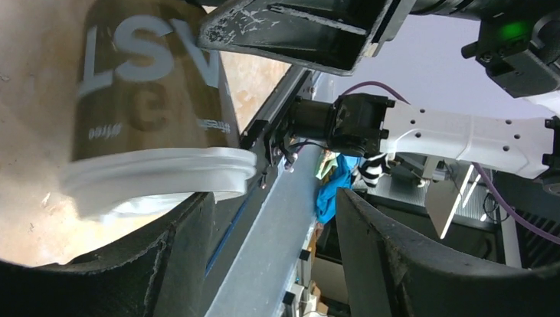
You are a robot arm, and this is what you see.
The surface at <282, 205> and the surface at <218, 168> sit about 476 mm from each other.
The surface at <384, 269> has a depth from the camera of 88 mm.
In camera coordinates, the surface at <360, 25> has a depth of 159 mm.
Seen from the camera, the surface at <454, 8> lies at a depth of 196 mm.
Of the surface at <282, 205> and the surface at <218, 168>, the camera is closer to the surface at <218, 168>.
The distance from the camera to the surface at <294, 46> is 165 mm.
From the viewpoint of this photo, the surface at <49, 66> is 157 mm away.
